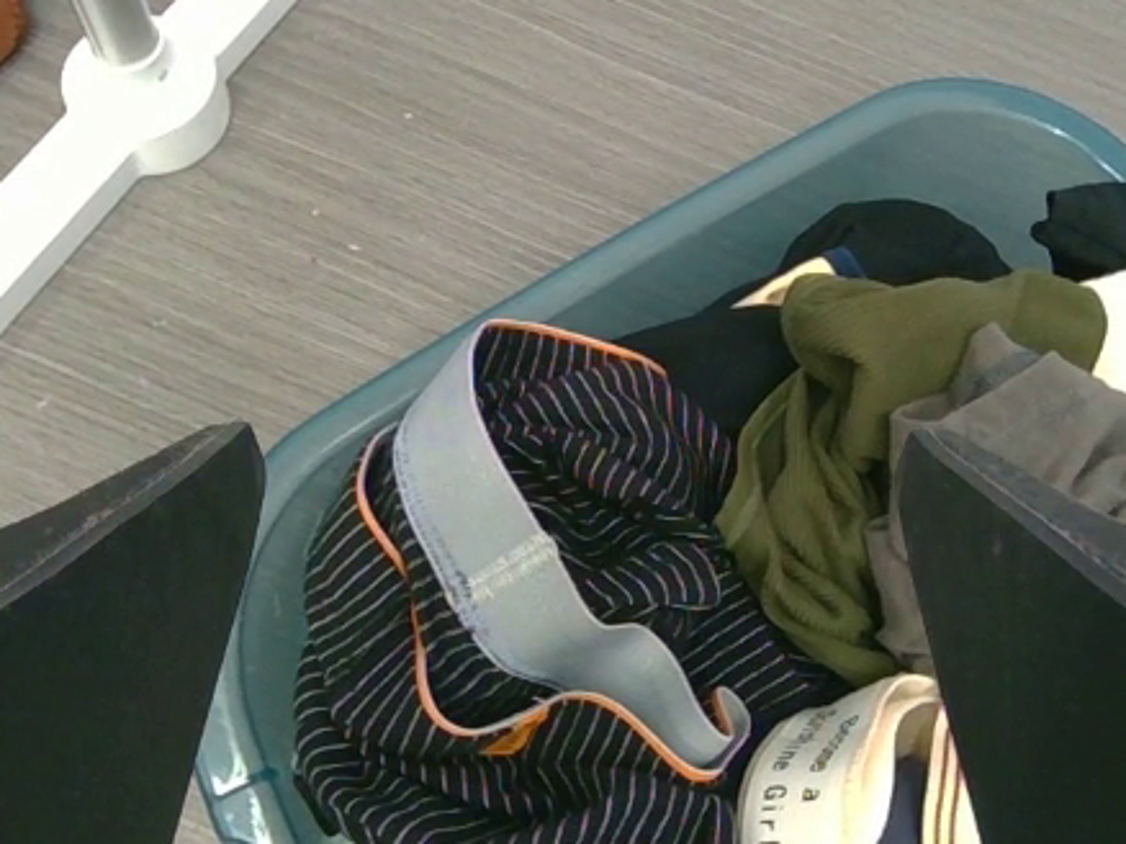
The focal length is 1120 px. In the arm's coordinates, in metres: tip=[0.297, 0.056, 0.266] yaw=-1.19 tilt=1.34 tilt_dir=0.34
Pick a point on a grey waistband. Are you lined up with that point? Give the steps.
Grey waistband: pixel (523, 595)
Spot straight below the gripper: (488, 650)
Gap right in the picture ≈ 0.008 m
Gap up in the picture ≈ 0.012 m
Picture right, in the arm's axes = (cos(yaw), sin(yaw)) = (cos(-1.19), sin(-1.19)) = (0.372, -0.928)
Picture up, in the arm's axes = (-sin(yaw), cos(yaw)) = (0.928, 0.372)
Move = gap right × picture right + gap up × picture up = 0.008 × (0.372, -0.928) + 0.012 × (0.928, 0.372) = (0.014, -0.003) m
Target = tip + move = (0.297, 0.056) + (0.014, -0.003) = (0.311, 0.053) m
Distance to move = √(0.014² + (-0.003)²) = 0.014 m
Lined up (within 0.02 m)? 0.014 < 0.02, so yes
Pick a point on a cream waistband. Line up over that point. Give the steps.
Cream waistband: pixel (816, 793)
Spot straight below the gripper: (488, 650)
Gap right in the picture ≈ 0.082 m
Gap up in the picture ≈ -0.034 m
Picture right, in the arm's axes = (cos(yaw), sin(yaw)) = (cos(-1.19), sin(-1.19)) = (0.372, -0.928)
Picture up, in the arm's axes = (-sin(yaw), cos(yaw)) = (0.928, 0.372)
Move = gap right × picture right + gap up × picture up = 0.082 × (0.372, -0.928) + (-0.034) × (0.928, 0.372) = (-0.001, -0.089) m
Target = tip + move = (0.297, 0.056) + (-0.001, -0.089) = (0.296, -0.033) m
Distance to move = √((-0.001)² + (-0.089)²) = 0.089 m
Lined up already (within 0.02 m)? 0.089 ≥ 0.02, so no
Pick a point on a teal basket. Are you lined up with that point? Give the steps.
Teal basket: pixel (957, 124)
Spot straight below the gripper: (488, 650)
Gap right in the picture ≈ 0.163 m
Gap up in the picture ≈ 0.190 m
Picture right, in the arm's axes = (cos(yaw), sin(yaw)) = (cos(-1.19), sin(-1.19)) = (0.372, -0.928)
Picture up, in the arm's axes = (-sin(yaw), cos(yaw)) = (0.928, 0.372)
Move = gap right × picture right + gap up × picture up = 0.163 × (0.372, -0.928) + 0.190 × (0.928, 0.372) = (0.237, -0.081) m
Target = tip + move = (0.297, 0.056) + (0.237, -0.081) = (0.534, -0.025) m
Distance to move = √(0.237² + (-0.081)²) = 0.250 m
Lined up (within 0.02 m)? 0.250 ≥ 0.02, so no
